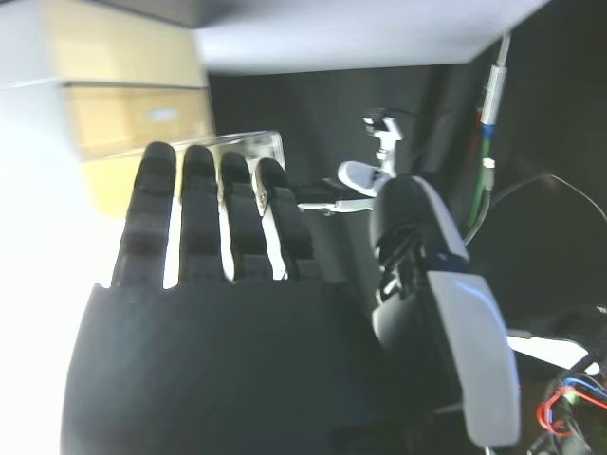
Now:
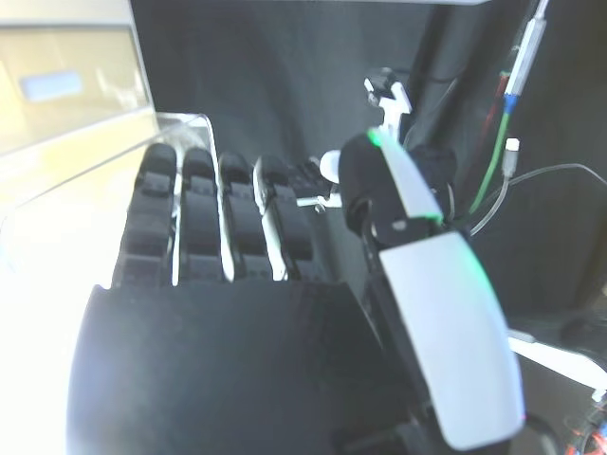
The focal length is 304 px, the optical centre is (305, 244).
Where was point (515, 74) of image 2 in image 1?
[488, 109]
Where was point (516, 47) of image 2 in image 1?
[484, 88]
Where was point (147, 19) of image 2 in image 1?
[209, 87]
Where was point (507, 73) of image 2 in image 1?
[480, 108]
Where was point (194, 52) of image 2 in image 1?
[243, 110]
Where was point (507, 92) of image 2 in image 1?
[483, 122]
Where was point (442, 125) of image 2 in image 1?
[449, 161]
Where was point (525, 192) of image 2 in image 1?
[540, 222]
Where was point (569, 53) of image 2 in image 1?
[560, 96]
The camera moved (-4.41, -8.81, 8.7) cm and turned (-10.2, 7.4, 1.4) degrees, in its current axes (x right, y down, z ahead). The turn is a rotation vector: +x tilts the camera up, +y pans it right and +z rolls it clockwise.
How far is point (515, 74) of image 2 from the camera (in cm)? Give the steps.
Match in image 1: (488, 109)
Lens distortion: too large to triangulate
Depth ≈ 37.3 cm
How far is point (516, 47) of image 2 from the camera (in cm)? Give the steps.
Match in image 1: (484, 88)
Lens distortion: too large to triangulate
Depth ≈ 36.4 cm
